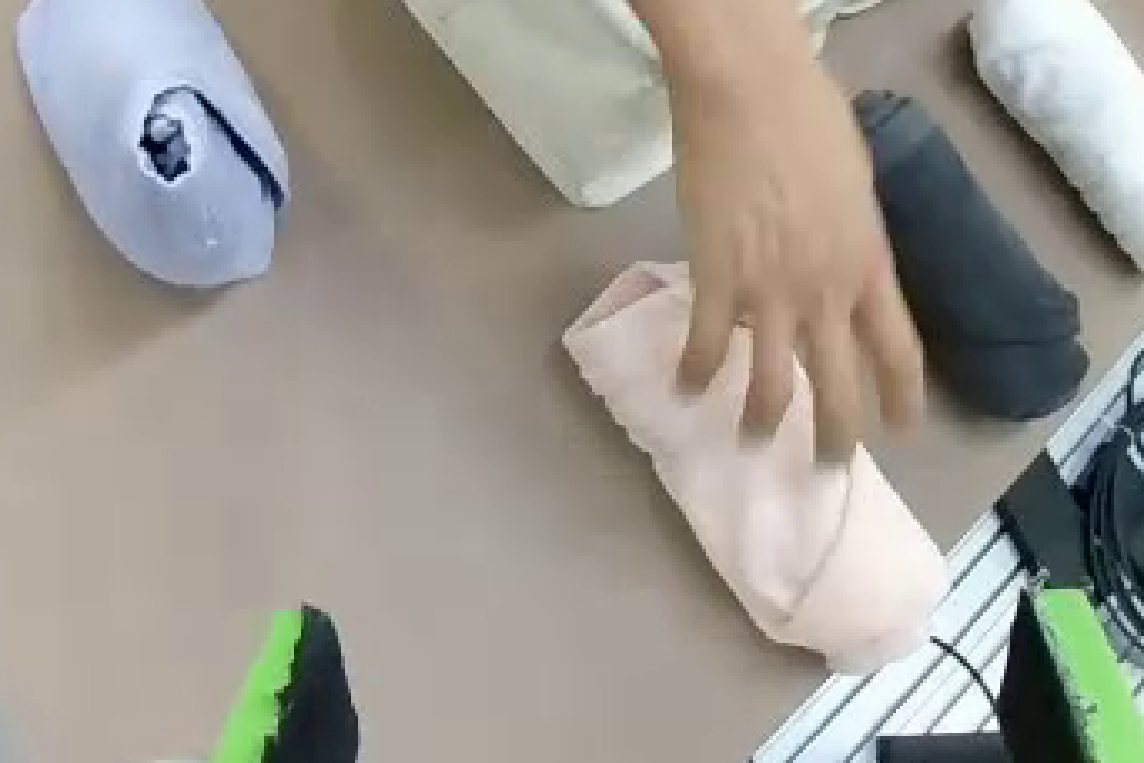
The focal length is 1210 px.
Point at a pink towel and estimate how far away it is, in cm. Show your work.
Location: (837, 573)
Edges: (620, 279), (898, 656)
Size in the image = √((898 - 620)² + (656 - 279)²) = 468 px
True size ≈ 23.8 cm
Distance = focal length · true size / size in the image = 1210 · 23.8 / 468 = 61.5 cm
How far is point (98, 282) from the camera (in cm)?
53.2
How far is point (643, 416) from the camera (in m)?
0.59
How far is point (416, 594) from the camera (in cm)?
54.8
